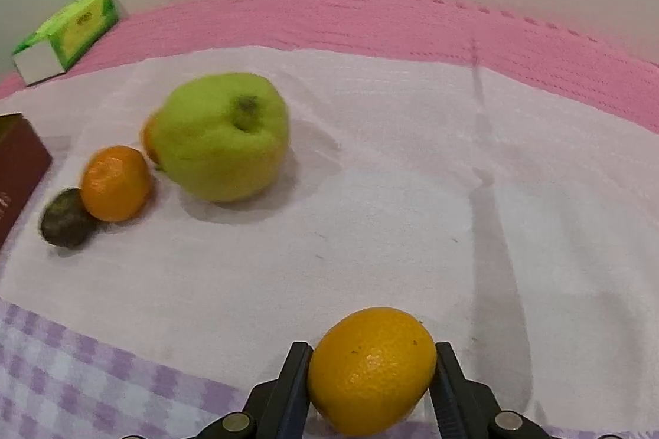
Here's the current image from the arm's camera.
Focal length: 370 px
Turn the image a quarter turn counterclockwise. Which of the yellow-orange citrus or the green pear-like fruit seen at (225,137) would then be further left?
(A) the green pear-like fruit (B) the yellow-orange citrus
A
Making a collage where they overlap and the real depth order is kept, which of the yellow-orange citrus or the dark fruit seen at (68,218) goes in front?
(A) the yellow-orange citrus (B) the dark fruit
A
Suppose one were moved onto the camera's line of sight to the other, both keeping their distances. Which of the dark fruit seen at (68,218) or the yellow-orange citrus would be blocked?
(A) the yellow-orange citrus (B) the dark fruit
B
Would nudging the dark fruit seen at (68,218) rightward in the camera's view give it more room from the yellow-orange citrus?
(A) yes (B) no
B
